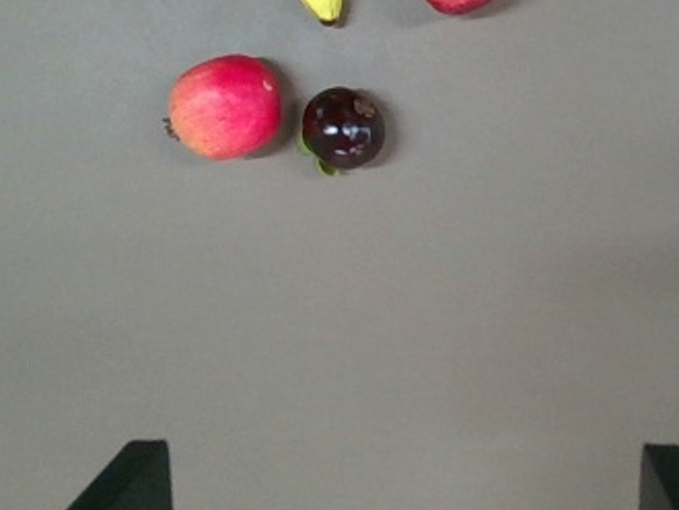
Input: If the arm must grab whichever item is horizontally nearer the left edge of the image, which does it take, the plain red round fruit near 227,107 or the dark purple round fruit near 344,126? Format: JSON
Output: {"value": "the plain red round fruit"}
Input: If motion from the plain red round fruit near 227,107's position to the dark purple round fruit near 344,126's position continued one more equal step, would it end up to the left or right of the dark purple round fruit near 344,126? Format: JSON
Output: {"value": "right"}
